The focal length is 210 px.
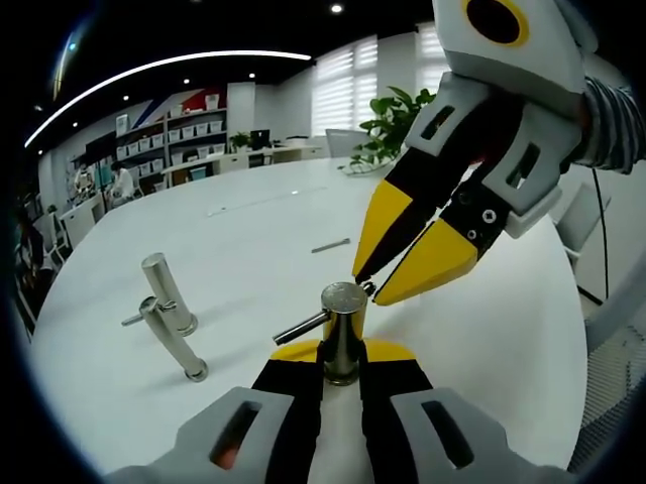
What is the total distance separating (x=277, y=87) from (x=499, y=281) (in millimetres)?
5981

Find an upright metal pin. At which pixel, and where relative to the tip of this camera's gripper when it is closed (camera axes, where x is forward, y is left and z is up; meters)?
[343, 321], offset (-0.031, 0.001, 0.028)

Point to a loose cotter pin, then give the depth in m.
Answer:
(330, 245), 0.256 m

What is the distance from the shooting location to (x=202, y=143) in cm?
354.9

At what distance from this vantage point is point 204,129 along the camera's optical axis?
3.434 metres

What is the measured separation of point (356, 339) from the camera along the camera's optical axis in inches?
3.72

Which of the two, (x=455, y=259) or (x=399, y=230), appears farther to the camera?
(x=399, y=230)

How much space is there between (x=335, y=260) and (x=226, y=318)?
0.413 ft

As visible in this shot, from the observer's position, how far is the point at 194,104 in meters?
3.166

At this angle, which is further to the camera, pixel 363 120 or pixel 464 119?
pixel 363 120

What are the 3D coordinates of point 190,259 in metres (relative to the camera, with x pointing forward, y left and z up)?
(0.221, 0.183, -0.016)

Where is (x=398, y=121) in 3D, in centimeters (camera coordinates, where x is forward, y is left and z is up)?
(65.5, -22.0, 45.1)

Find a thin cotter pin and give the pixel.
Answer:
(300, 327)

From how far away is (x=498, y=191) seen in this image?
65 mm

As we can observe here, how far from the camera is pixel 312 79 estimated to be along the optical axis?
334.8cm

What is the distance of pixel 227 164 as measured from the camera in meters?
2.258

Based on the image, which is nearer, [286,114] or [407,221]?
[407,221]

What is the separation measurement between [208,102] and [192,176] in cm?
176.8

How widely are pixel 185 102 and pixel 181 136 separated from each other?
2.979ft

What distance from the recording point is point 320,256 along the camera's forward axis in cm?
23.7
